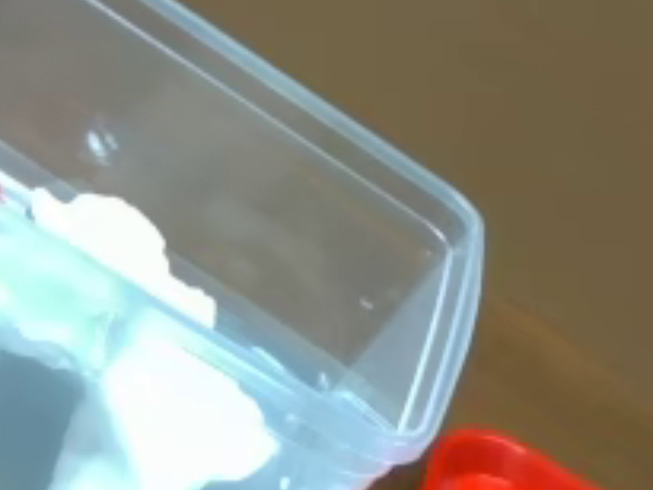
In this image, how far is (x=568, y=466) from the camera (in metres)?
0.497

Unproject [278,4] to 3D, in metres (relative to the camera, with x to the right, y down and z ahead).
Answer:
(-0.023, -0.130, 0.596)

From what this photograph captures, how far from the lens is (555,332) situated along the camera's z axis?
624mm

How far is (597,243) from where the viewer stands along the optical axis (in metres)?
0.597

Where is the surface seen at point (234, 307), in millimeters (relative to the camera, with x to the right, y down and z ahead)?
(-37, 27, 440)

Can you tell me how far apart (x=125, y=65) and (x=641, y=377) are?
36.9 cm

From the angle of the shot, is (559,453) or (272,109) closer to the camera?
(272,109)

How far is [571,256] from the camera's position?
60.4cm

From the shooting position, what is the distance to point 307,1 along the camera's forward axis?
0.592 metres

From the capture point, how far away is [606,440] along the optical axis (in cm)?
54.3

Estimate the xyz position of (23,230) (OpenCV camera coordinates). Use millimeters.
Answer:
(-65, -2, 240)

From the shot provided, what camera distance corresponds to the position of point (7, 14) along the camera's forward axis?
420 millimetres

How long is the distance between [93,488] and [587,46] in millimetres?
384

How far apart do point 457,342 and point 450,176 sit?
1.037 feet

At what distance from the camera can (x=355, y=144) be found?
40.2cm

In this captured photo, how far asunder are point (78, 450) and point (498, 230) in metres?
0.378

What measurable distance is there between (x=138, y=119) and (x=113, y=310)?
191 millimetres

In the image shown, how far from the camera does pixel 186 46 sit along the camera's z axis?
40.5 centimetres

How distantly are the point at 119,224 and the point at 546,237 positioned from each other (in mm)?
286
